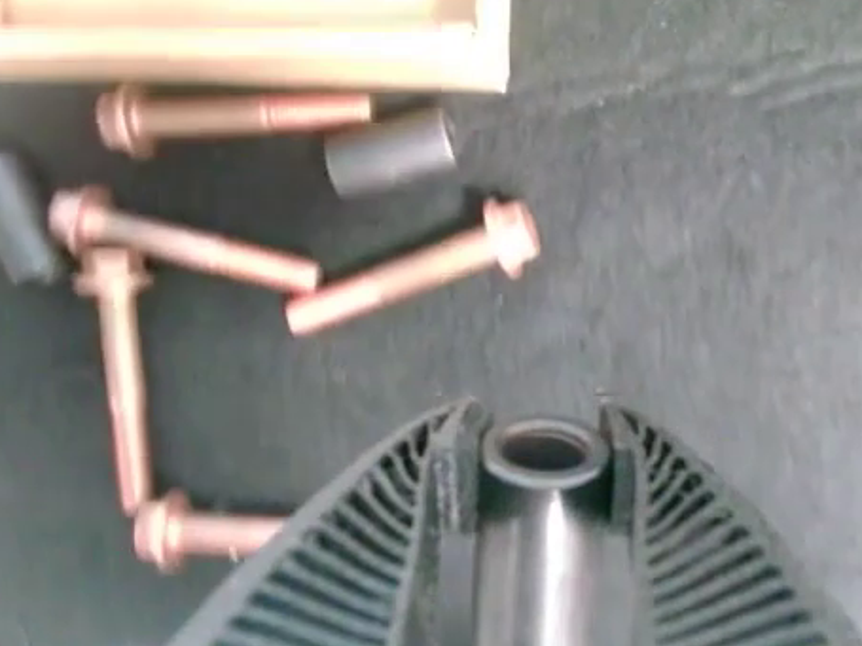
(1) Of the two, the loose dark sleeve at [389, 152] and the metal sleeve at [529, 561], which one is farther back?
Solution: loose dark sleeve
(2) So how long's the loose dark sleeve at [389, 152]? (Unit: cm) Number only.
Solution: 3.6
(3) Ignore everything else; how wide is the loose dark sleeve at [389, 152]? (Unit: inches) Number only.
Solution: 0.7
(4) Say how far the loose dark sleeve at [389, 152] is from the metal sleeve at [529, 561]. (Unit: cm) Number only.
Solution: 14.9
